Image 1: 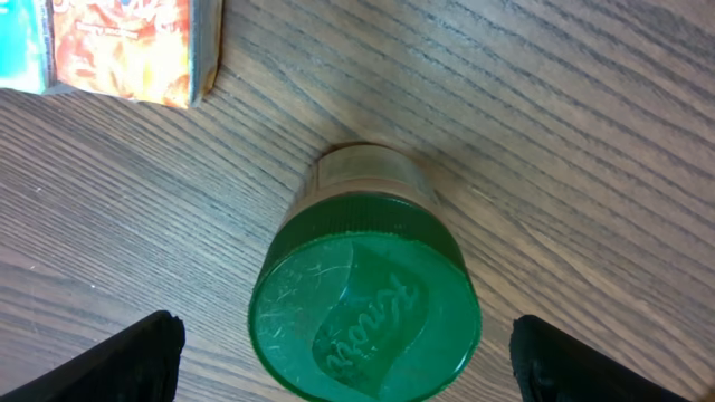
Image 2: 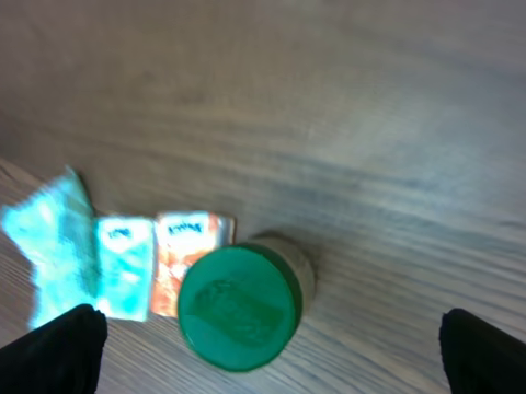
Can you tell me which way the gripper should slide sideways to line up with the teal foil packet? Left.
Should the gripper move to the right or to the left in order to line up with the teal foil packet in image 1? Left.
